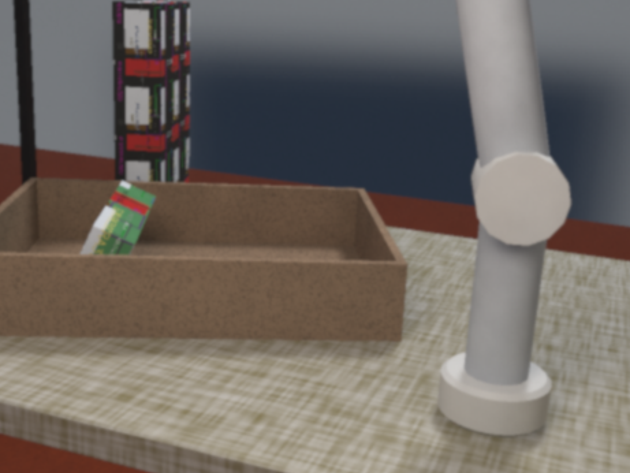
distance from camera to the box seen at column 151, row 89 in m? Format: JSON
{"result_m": 1.008}
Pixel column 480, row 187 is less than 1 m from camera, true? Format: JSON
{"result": true}
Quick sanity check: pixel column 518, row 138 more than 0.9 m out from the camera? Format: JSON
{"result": false}
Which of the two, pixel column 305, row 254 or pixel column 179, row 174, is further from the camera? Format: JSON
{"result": "pixel column 179, row 174"}
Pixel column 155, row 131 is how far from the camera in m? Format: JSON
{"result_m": 1.022}
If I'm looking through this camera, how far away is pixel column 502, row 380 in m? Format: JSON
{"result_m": 0.617}
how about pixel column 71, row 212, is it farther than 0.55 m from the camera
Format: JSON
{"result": true}
